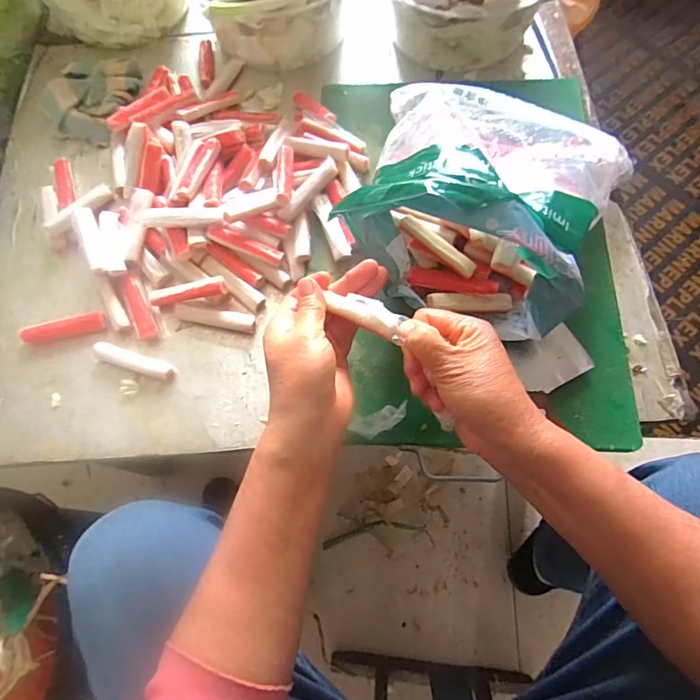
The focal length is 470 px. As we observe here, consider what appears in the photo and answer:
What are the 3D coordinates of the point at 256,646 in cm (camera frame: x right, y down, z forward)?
(-6.2, 19.6, 31.0)

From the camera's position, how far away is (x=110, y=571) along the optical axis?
0.348m

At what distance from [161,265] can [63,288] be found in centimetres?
12.2

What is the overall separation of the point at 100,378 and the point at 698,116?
1344 millimetres

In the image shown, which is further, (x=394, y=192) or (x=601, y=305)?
(x=601, y=305)

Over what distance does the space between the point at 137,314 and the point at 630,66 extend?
130.8 cm

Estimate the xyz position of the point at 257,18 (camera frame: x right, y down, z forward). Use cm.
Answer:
(-11.0, -39.4, 55.7)

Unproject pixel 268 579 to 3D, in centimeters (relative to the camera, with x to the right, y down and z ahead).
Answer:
(-5.6, 15.7, 32.1)

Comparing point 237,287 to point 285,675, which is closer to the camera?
point 285,675

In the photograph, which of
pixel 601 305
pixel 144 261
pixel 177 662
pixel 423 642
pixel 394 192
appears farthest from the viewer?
pixel 423 642

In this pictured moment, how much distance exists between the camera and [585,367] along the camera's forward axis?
1.474ft

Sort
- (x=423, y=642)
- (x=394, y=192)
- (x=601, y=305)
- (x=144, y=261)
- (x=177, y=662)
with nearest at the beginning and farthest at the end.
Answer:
(x=177, y=662), (x=394, y=192), (x=601, y=305), (x=144, y=261), (x=423, y=642)

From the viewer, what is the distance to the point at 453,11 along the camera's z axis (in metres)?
0.537

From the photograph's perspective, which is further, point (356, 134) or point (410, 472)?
point (410, 472)

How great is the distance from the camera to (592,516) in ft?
1.040

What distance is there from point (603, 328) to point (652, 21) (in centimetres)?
119.6

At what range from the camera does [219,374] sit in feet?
1.616

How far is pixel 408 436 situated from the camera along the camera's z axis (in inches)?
17.47

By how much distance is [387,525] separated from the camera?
811 mm

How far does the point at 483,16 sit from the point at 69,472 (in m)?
0.969

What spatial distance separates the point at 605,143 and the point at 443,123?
0.177 meters

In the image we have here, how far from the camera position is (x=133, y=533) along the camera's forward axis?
36.4 centimetres

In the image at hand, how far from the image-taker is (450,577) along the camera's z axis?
78.2 centimetres
